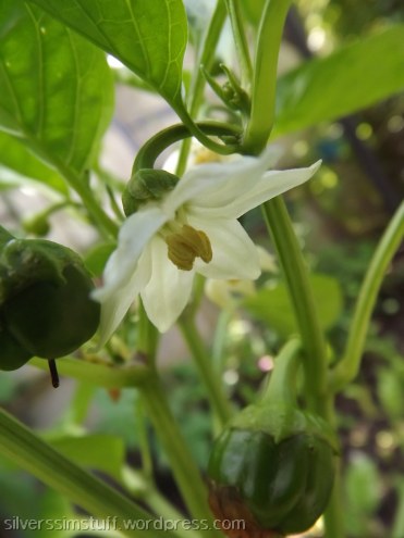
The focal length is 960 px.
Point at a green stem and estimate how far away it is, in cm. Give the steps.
Location: (301, 301)
Opposite edges: (277, 197), (322, 412)
Span in the image = sqrt((322 - 277)**2 + (412 - 197)**2) = 220 px
Actual span ~ 2.9 cm
Distance = focal length * actual span / span in the image = 960 * 2.9 / 220 = 12.7 cm
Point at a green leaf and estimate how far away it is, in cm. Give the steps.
Location: (283, 309)
Opposite edges: (248, 311), (341, 298)
Span in the image = sqrt((341 - 248)**2 + (311 - 298)**2) = 94 px
Actual span ~ 1.9 cm
Distance = focal length * actual span / span in the image = 960 * 1.9 / 94 = 19.4 cm
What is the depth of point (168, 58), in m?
0.115
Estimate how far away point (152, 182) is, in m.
0.104
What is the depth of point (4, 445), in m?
0.111
